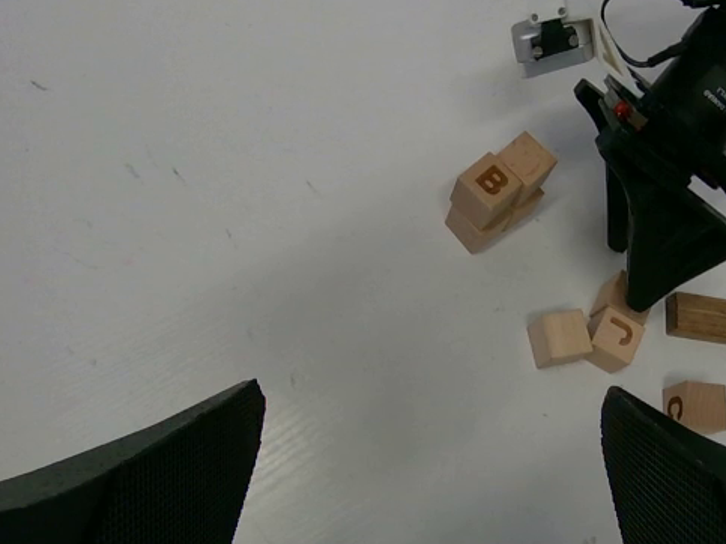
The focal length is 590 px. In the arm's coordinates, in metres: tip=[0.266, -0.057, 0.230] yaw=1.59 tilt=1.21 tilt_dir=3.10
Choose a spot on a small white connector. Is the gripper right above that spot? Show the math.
Small white connector: pixel (546, 0)
Where the gripper would land: (381, 469)
Offset right in the picture ≈ 0.064 m
Offset up in the picture ≈ 0.227 m
Picture right, in the arm's axes = (cos(yaw), sin(yaw)) = (cos(1.59), sin(1.59)) = (-0.019, 1.000)
Picture up, in the arm's axes = (-sin(yaw), cos(yaw)) = (-1.000, -0.019)
Move = offset right × picture right + offset up × picture up = 0.064 × (-0.019, 1.000) + 0.227 × (-1.000, -0.019) = (-0.228, 0.060) m
New position = tip + move = (0.266, -0.057) + (-0.228, 0.060) = (0.038, 0.003) m
Distance to move = √((-0.228)² + 0.060²) = 0.236 m
Lined up (within 0.02 m)? 0.236 ≥ 0.02, so no
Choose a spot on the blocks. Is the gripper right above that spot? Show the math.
Blocks: pixel (561, 340)
Where the gripper would land: (381, 469)
Offset right in the picture ≈ 0.108 m
Offset up in the picture ≈ 0.082 m
Picture right, in the arm's axes = (cos(yaw), sin(yaw)) = (cos(1.59), sin(1.59)) = (-0.019, 1.000)
Picture up, in the arm's axes = (-sin(yaw), cos(yaw)) = (-1.000, -0.019)
Move = offset right × picture right + offset up × picture up = 0.108 × (-0.019, 1.000) + 0.082 × (-1.000, -0.019) = (-0.084, 0.106) m
New position = tip + move = (0.266, -0.057) + (-0.084, 0.106) = (0.182, 0.049) m
Distance to move = √((-0.084)² + 0.106²) = 0.135 m
Lined up (within 0.02 m)? 0.135 ≥ 0.02, so no
